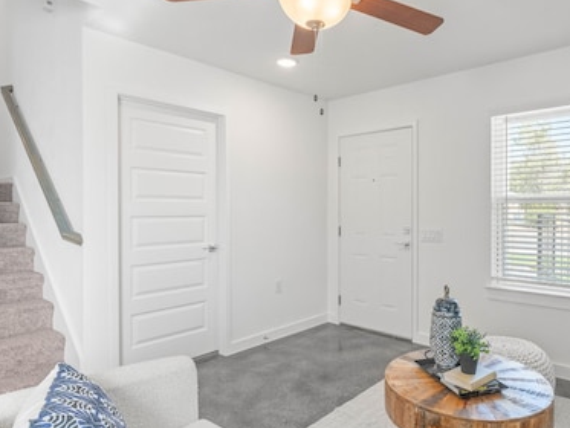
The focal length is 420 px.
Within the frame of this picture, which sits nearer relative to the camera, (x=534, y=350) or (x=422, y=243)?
(x=534, y=350)

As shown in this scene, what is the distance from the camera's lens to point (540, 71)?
119 inches

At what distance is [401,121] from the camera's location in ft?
13.2

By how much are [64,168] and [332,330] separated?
279cm

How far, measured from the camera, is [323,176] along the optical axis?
4744 millimetres

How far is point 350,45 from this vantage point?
3088 millimetres

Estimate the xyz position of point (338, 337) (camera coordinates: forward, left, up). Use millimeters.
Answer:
(4218, -562, -1231)

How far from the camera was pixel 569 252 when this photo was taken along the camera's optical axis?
9.58 ft

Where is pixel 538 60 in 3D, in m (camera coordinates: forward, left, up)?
(3.03, -2.00, 1.22)

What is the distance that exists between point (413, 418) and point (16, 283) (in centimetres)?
301

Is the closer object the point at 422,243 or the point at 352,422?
the point at 352,422

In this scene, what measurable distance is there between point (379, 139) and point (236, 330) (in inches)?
90.8

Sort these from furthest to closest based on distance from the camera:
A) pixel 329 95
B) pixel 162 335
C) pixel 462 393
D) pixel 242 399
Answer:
pixel 329 95, pixel 162 335, pixel 242 399, pixel 462 393

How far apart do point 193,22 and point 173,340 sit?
7.94 feet

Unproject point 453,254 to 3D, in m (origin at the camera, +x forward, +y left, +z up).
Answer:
(3.62, -1.53, -0.37)

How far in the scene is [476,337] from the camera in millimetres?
1822

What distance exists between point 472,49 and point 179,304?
10.2 ft

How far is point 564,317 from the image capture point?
290cm

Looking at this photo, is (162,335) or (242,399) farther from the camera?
(162,335)

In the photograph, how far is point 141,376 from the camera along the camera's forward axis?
5.70ft

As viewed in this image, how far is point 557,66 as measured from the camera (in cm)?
293

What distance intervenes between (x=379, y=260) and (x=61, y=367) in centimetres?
324

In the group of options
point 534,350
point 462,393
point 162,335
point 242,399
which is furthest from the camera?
point 162,335
